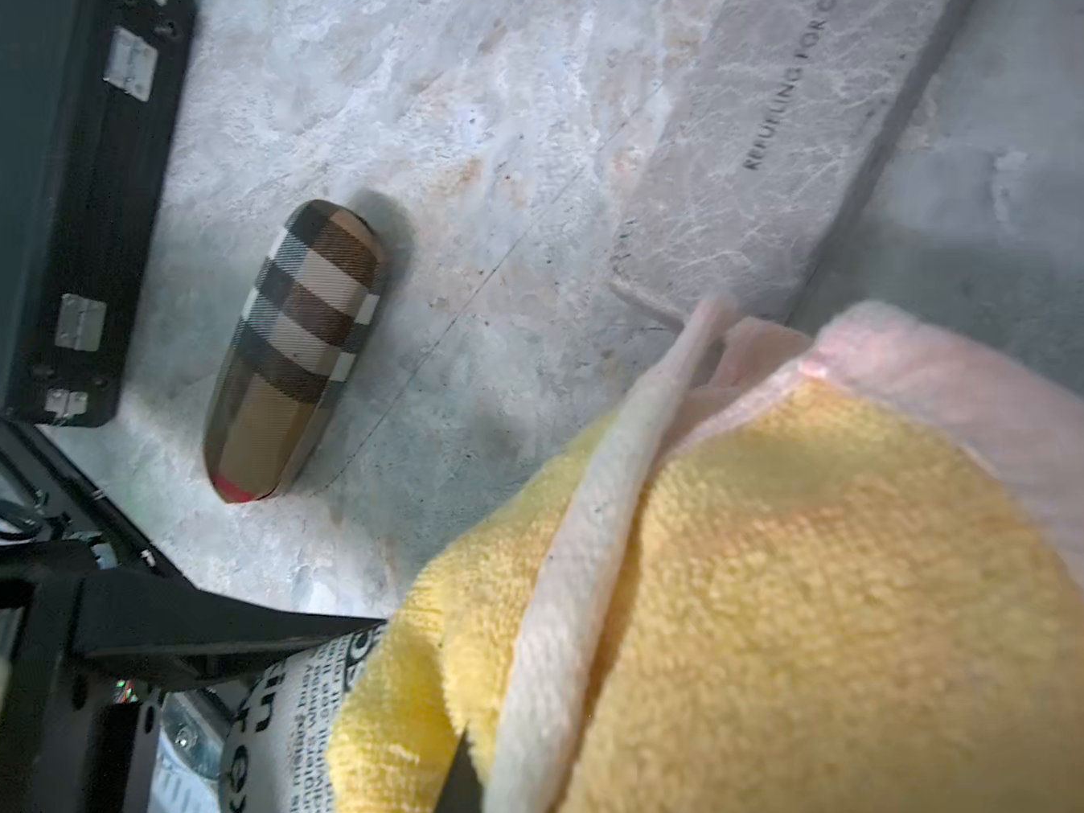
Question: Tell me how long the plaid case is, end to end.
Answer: 158mm

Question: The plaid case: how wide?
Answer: 61mm

